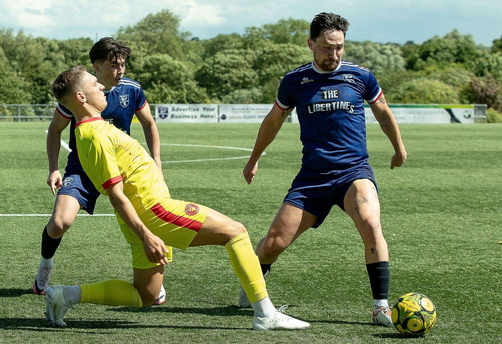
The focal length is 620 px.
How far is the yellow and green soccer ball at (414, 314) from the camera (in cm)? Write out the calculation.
Endpoints: (391, 314), (436, 314)
Real size ≈ 28.7 cm
Size in pixels = 436 − 391 = 45 px
Distance = focal length × real size ÷ size in pixels = 620 × 28.7 ÷ 45 = 395.4 cm
